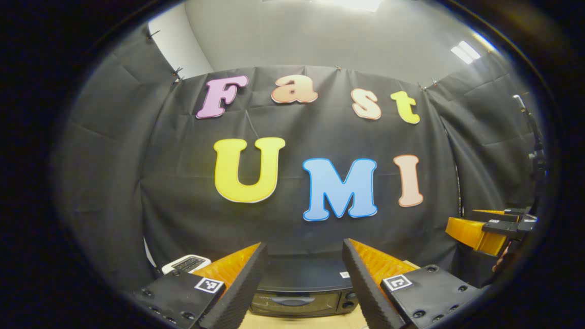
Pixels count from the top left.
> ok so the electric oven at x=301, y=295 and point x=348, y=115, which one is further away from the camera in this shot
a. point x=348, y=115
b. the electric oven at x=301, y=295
a. point x=348, y=115
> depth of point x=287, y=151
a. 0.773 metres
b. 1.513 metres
a. 0.773 metres
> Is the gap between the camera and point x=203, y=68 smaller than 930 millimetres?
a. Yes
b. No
b. No
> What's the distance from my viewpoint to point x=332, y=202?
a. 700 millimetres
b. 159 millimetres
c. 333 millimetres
a. 700 millimetres
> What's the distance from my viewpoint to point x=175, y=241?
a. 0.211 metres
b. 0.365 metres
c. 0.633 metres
c. 0.633 metres
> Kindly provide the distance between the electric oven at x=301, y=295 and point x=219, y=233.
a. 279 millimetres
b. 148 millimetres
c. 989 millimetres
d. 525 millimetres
d. 525 millimetres
